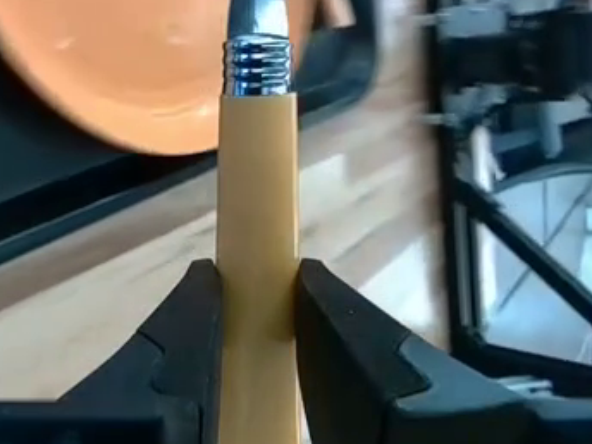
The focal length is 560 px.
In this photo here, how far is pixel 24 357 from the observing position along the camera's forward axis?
26.7 centimetres

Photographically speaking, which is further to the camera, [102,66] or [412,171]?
[412,171]

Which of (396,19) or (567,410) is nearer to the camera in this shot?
(567,410)

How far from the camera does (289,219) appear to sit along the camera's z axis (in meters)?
0.10

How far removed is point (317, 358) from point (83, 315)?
244mm

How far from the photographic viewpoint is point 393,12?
22.35 inches

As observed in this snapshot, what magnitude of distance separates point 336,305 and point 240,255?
0.02 meters

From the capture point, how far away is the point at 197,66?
0.34 m

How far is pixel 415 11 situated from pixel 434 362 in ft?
1.98

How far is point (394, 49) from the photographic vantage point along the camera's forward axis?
577 millimetres

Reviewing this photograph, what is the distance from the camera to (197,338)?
0.237 ft

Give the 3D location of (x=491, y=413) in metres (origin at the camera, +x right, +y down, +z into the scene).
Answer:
(0.015, 0.015, 0.046)

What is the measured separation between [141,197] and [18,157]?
7.1 cm

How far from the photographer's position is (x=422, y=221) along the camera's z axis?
66.9cm

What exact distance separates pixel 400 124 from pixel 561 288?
26.2cm

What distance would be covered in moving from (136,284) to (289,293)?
9.61 inches

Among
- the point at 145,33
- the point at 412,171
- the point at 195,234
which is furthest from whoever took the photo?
the point at 412,171

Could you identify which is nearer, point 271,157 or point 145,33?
point 271,157

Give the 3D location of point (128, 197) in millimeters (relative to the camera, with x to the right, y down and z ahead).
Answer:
(-91, -13, 293)

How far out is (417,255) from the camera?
0.66m

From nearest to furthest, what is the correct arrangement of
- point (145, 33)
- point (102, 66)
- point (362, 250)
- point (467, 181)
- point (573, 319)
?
point (102, 66) < point (145, 33) < point (362, 250) < point (467, 181) < point (573, 319)

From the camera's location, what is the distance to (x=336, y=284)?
9.7 centimetres

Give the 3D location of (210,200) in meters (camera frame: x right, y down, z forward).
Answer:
(-0.058, -0.015, 0.373)
